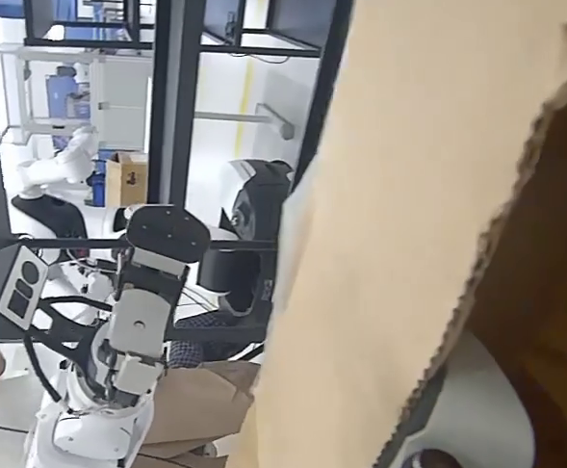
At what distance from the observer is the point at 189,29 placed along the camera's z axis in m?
0.56

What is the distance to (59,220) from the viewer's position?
1380 mm

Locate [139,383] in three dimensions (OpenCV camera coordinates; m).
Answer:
(-0.104, 0.112, 0.319)

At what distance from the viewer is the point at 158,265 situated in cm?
32.0

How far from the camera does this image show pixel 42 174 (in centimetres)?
143.1

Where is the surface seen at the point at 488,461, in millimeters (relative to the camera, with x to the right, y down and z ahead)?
(34, 38, 81)

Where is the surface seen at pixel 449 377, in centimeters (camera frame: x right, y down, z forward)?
(2.9, 2.6, 8.7)

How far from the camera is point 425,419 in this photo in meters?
0.08

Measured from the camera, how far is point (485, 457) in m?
0.08

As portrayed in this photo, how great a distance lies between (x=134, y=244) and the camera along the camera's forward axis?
312 millimetres

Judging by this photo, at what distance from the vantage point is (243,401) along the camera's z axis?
84.7 cm

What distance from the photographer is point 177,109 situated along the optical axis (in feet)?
1.97
